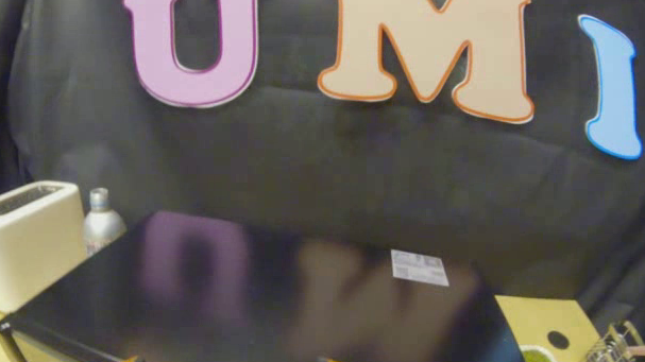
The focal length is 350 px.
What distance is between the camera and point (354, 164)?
1.894ft

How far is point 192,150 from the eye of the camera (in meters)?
0.621

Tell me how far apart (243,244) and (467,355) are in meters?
0.194

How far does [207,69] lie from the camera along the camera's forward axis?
0.562 metres

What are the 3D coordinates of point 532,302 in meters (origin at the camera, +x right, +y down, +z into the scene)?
(0.423, 0.234, 0.544)

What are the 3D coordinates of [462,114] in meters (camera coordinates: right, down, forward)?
(0.227, -0.126, 0.517)

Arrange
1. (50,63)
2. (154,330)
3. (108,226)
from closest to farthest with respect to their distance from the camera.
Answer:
(154,330) < (108,226) < (50,63)

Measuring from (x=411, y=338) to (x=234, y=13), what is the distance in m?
0.583

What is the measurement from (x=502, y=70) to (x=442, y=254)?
0.380m

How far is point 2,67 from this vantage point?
502 mm

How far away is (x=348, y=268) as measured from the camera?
25.9cm

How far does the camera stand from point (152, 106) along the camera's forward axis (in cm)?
60.1

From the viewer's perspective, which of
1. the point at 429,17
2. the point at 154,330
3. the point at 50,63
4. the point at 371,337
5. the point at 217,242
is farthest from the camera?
the point at 50,63

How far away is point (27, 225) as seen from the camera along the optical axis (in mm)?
344

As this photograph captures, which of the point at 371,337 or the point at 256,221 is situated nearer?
the point at 371,337

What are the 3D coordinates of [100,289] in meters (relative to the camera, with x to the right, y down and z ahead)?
(-0.139, 0.077, 0.177)

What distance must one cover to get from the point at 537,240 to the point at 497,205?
4.83 inches

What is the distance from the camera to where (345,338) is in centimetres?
17.7

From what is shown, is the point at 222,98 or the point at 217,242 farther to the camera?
the point at 222,98

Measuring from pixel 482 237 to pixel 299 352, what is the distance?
1.687 feet

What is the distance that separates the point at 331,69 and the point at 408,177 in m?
0.232

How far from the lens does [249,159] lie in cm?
60.9

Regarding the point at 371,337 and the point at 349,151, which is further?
the point at 349,151
